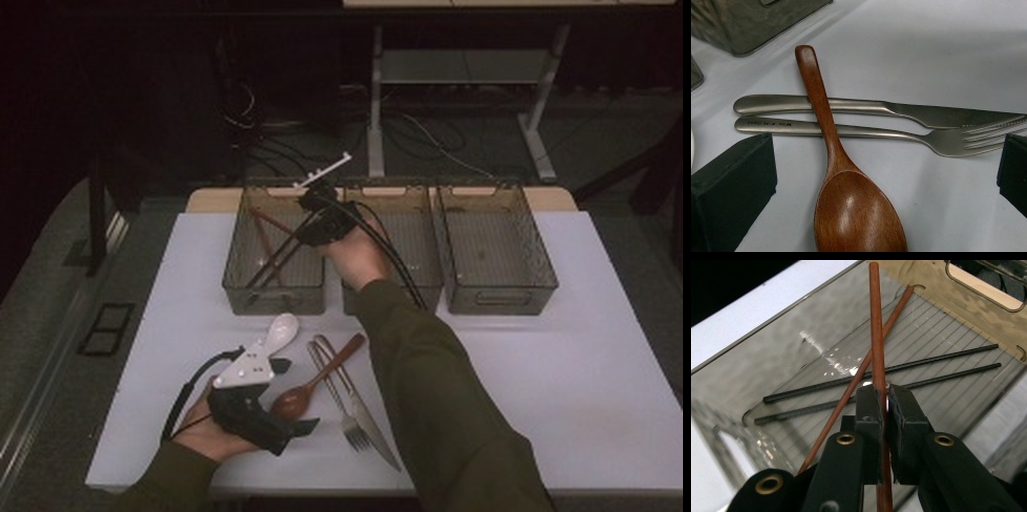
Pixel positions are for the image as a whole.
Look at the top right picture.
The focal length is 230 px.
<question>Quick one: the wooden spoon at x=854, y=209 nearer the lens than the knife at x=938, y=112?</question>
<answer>yes</answer>
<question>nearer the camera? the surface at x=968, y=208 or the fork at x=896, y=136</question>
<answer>the surface at x=968, y=208</answer>
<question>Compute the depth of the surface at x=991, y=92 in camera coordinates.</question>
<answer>7.7 inches</answer>
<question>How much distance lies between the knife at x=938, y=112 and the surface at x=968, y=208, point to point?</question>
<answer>2.8 inches</answer>
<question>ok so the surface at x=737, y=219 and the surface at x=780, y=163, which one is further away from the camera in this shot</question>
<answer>the surface at x=780, y=163</answer>
